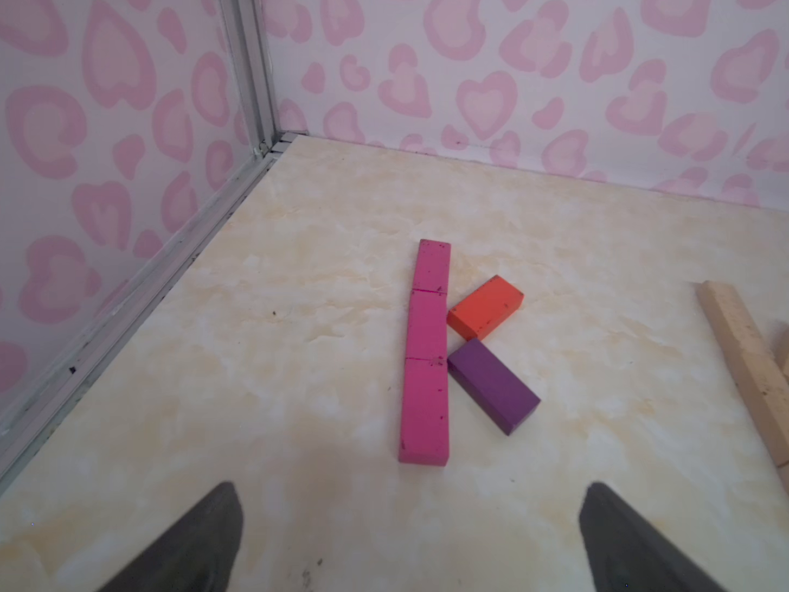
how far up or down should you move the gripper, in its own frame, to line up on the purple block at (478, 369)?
Shift 6.5 centimetres down.

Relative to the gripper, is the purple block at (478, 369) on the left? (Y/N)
N.

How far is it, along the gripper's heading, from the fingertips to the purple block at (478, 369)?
13.5 centimetres from the fingertips.

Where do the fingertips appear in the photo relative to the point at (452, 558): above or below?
The fingertips appear above the point at (452, 558) in the photo.

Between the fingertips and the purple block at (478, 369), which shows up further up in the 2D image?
In the 2D image, the purple block at (478, 369) appears further up.

